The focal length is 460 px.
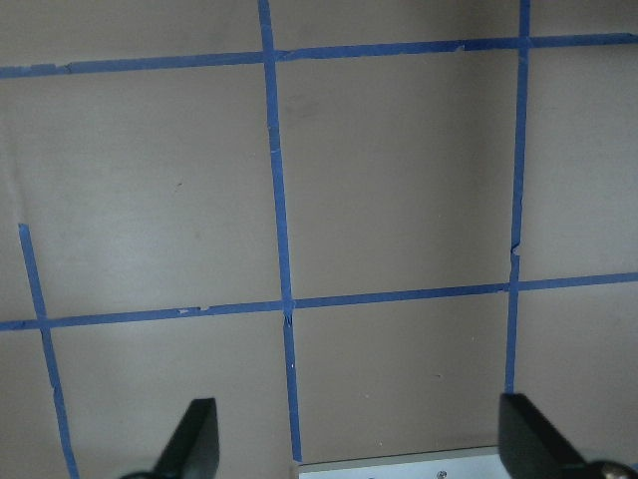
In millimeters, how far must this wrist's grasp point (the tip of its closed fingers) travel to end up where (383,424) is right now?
388

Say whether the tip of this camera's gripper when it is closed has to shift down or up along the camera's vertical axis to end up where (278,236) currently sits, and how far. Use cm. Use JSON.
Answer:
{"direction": "up", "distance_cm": 6.1}

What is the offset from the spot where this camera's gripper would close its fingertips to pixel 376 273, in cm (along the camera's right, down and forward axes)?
(4.4, -2.3, 31.2)

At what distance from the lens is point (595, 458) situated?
54.1 cm

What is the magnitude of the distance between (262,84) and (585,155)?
0.32 m

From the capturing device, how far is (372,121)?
43.7 centimetres

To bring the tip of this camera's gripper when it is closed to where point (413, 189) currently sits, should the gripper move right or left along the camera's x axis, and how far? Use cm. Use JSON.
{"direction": "right", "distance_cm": 7.8}

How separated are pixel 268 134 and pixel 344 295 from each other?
0.18 m

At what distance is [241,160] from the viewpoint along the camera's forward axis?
438 millimetres

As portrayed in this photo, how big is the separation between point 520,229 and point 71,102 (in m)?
0.45

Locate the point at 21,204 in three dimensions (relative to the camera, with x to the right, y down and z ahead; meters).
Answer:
(-0.283, -0.033, 0.436)

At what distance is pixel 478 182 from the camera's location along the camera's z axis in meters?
0.46

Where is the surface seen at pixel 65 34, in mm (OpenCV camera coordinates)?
(-224, -180, 404)

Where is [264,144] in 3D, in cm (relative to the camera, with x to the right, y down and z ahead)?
(-5.3, -9.0, 43.6)

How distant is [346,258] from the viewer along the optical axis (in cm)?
46.7

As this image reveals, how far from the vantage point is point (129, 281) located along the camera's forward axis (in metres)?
0.46

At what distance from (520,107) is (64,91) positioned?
0.42m

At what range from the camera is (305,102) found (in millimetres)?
429

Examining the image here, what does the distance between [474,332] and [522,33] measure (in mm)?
298

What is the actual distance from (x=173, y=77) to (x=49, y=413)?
37.0 cm

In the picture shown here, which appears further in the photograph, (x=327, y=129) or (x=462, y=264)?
(x=462, y=264)

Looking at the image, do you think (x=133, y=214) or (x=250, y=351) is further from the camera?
(x=250, y=351)

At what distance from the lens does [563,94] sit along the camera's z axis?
44.2 cm

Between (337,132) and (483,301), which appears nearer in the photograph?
(337,132)

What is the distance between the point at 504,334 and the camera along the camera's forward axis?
49.7 centimetres
